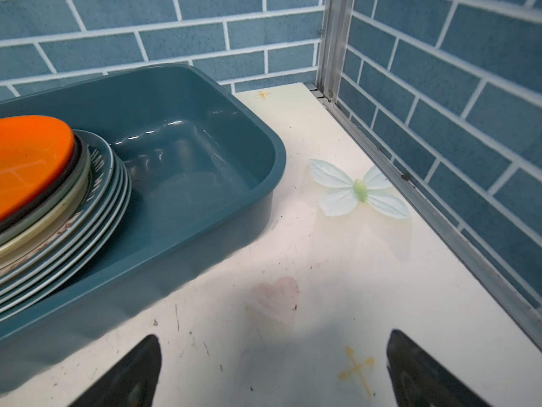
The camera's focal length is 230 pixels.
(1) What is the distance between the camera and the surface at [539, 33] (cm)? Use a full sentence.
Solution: From the viewpoint of this photo, the surface at [539, 33] is 17.9 centimetres away.
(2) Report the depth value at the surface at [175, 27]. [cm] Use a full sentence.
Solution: The surface at [175, 27] lies at roughly 34.5 centimetres from the camera.
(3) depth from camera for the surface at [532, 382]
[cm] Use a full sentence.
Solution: The surface at [532, 382] appears at a camera distance of 13.9 centimetres.
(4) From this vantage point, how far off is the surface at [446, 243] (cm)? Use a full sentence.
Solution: The distance from the camera to the surface at [446, 243] is 20.5 centimetres.
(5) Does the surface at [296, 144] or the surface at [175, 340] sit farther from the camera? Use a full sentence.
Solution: Ranking the surface at [296, 144] and the surface at [175, 340] by depth, the farther comes out as the surface at [296, 144].
